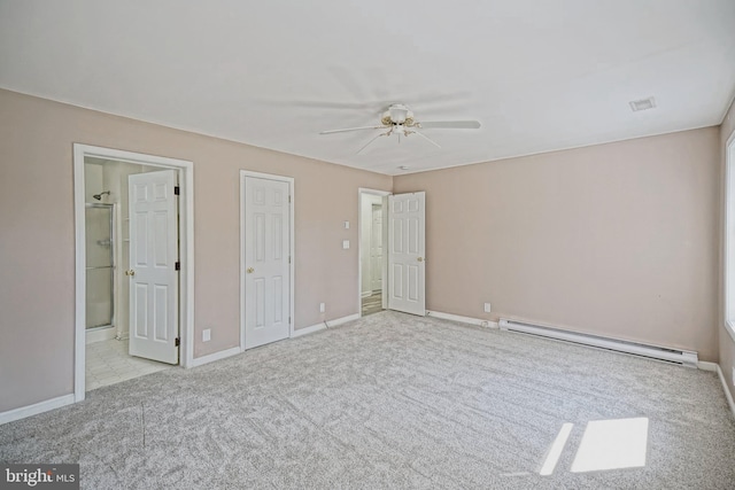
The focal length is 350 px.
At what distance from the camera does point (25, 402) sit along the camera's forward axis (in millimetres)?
2629

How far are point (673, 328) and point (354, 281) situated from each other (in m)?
3.96

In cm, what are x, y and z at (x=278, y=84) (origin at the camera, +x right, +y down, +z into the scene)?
(-64, -115, 248)

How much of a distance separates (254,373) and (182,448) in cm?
120

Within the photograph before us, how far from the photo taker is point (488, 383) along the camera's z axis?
125 inches

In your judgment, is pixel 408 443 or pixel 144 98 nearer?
pixel 408 443

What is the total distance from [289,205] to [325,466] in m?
3.22

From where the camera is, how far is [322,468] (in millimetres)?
2047

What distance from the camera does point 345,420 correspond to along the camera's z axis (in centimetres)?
257

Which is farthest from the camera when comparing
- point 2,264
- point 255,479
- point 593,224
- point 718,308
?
point 593,224

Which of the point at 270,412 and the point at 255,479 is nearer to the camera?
the point at 255,479

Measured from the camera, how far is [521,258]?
479 cm

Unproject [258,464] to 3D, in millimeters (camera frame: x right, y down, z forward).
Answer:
(-652, 1318, 2086)

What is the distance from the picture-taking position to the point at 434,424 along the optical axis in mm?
2520

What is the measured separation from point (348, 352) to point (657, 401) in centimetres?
285

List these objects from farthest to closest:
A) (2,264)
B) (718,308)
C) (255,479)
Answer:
(718,308) → (2,264) → (255,479)

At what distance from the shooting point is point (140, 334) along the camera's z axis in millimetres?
3873

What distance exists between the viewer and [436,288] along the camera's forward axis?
571 cm

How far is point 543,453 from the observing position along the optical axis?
2186mm

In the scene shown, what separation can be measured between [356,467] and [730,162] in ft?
12.7

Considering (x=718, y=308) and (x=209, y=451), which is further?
(x=718, y=308)

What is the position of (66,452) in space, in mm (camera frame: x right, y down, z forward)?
(-1903, 1312, 2191)

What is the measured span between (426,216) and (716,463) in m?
4.29
